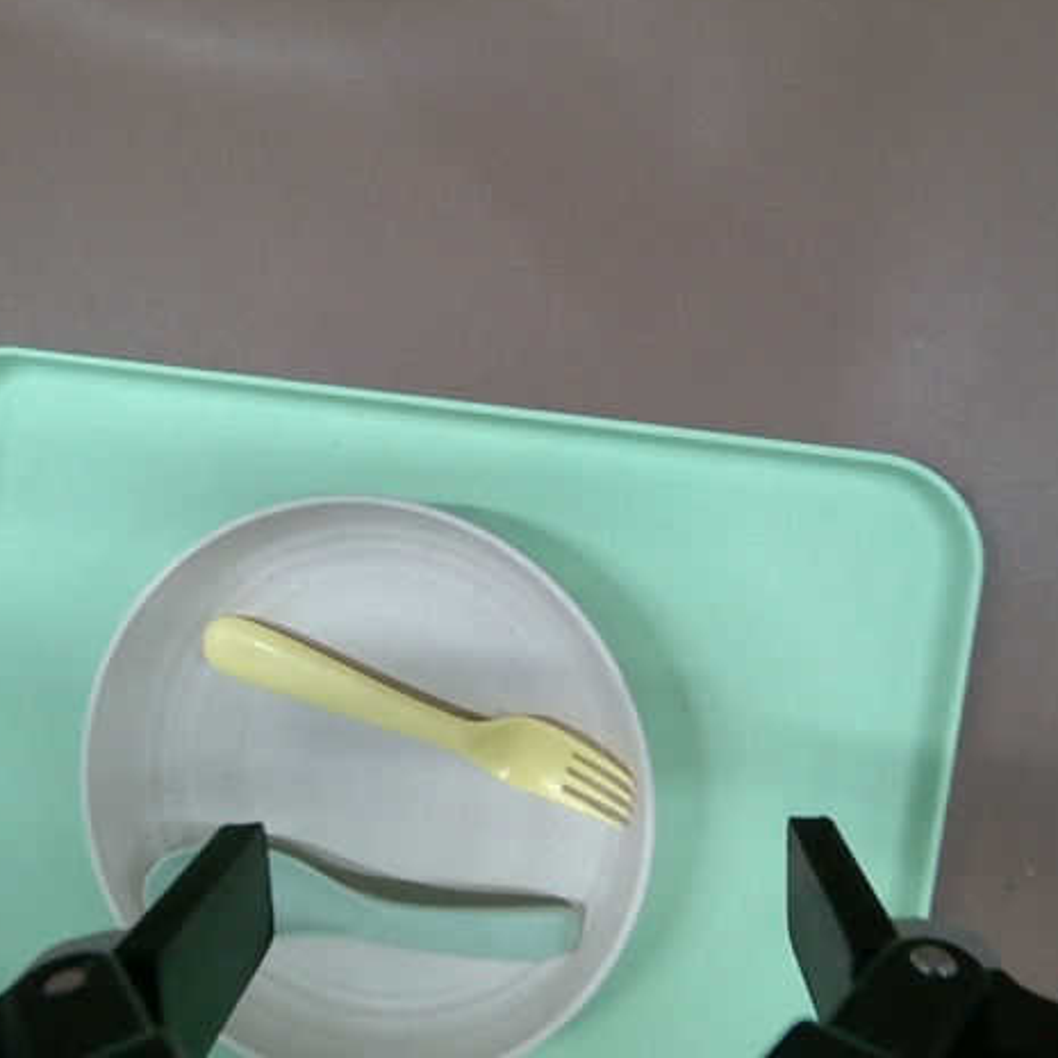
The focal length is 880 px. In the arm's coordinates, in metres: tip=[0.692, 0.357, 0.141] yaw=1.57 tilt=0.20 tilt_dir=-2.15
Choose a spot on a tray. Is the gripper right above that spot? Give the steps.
Tray: at (777, 590)
Going straight down, the gripper lands at: (616, 698)
Error right in the image ≈ 0.052 m
Error up in the image ≈ 0.033 m
Image right, in the arm's axes = (cos(yaw), sin(yaw)) = (cos(1.57), sin(1.57)) = (0.001, 1.000)
Image up, in the arm's axes = (-sin(yaw), cos(yaw)) = (-1.000, 0.001)
Move = error right × image right + error up × image up = 0.052 × (0.001, 1.000) + 0.033 × (-1.000, 0.001) = (-0.033, 0.052) m
Target = tip + move = (0.692, 0.357) + (-0.033, 0.052) = (0.659, 0.409) m
Length of the move = √((-0.033)² + 0.052²) = 0.062 m
Lined up (within 0.02 m)? 0.062 ≥ 0.02, so no
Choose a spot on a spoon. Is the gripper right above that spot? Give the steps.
Spoon: at (326, 899)
Going straight down, the gripper lands at: (616, 698)
Error right in the image ≈ -0.107 m
Error up in the image ≈ -0.077 m
Image right, in the arm's axes = (cos(yaw), sin(yaw)) = (cos(1.57), sin(1.57)) = (0.001, 1.000)
Image up, in the arm's axes = (-sin(yaw), cos(yaw)) = (-1.000, 0.001)
Move = error right × image right + error up × image up = -0.107 × (0.001, 1.000) + (-0.077) × (-1.000, 0.001) = (0.077, -0.107) m
Target = tip + move = (0.692, 0.357) + (0.077, -0.107) = (0.769, 0.250) m
Length of the move = √(0.077² + (-0.107)²) = 0.132 m
Lined up (within 0.02 m)? 0.132 ≥ 0.02, so no
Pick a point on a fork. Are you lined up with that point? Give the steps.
Fork: at (529, 751)
Going straight down, the gripper lands at: (616, 698)
Error right in the image ≈ -0.031 m
Error up in the image ≈ -0.020 m
Image right, in the arm's axes = (cos(yaw), sin(yaw)) = (cos(1.57), sin(1.57)) = (0.001, 1.000)
Image up, in the arm's axes = (-sin(yaw), cos(yaw)) = (-1.000, 0.001)
Move = error right × image right + error up × image up = -0.031 × (0.001, 1.000) + (-0.020) × (-1.000, 0.001) = (0.020, -0.031) m
Target = tip + move = (0.692, 0.357) + (0.020, -0.031) = (0.712, 0.326) m
Length of the move = √(0.020² + (-0.031)²) = 0.037 m
Lined up (within 0.02 m)? 0.037 ≥ 0.02, so no
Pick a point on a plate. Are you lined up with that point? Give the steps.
Plate: at (403, 585)
Going straight down, the gripper lands at: (616, 698)
Error right in the image ≈ -0.076 m
Error up in the image ≈ 0.035 m
Image right, in the arm's axes = (cos(yaw), sin(yaw)) = (cos(1.57), sin(1.57)) = (0.001, 1.000)
Image up, in the arm's axes = (-sin(yaw), cos(yaw)) = (-1.000, 0.001)
Move = error right × image right + error up × image up = -0.076 × (0.001, 1.000) + 0.035 × (-1.000, 0.001) = (-0.035, -0.076) m
Target = tip + move = (0.692, 0.357) + (-0.035, -0.076) = (0.657, 0.281) m
Length of the move = √((-0.035)² + (-0.076)²) = 0.084 m
Lined up (within 0.02 m)? 0.084 ≥ 0.02, so no
